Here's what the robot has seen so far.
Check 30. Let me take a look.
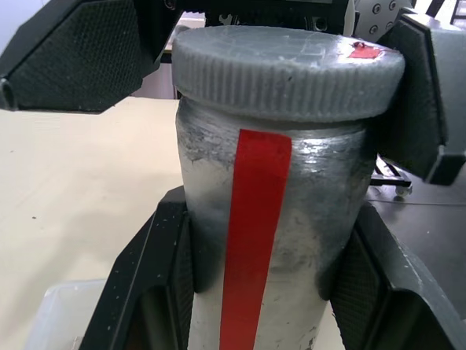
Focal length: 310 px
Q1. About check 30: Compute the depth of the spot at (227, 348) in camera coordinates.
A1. Close to 8.2 centimetres.

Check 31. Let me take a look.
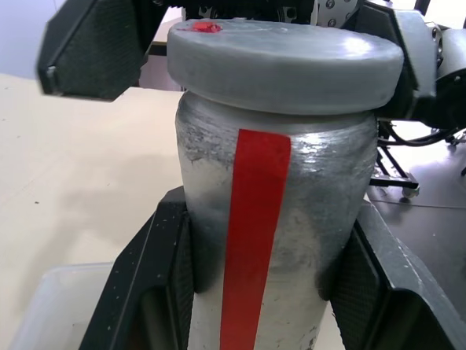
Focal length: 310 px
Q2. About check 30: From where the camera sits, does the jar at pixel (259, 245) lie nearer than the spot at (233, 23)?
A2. yes

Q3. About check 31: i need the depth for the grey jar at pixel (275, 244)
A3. Approximately 6.3 centimetres.

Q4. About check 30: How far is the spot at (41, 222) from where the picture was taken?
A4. 31.6 centimetres, roughly.

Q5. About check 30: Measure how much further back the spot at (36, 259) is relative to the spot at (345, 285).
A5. The spot at (36, 259) is farther by 20.0 centimetres.

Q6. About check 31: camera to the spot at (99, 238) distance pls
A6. Somewhere near 28.2 centimetres.

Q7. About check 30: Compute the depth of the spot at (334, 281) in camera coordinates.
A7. Somewhere near 7.7 centimetres.

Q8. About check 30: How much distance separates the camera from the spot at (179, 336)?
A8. Estimated at 6.6 centimetres.

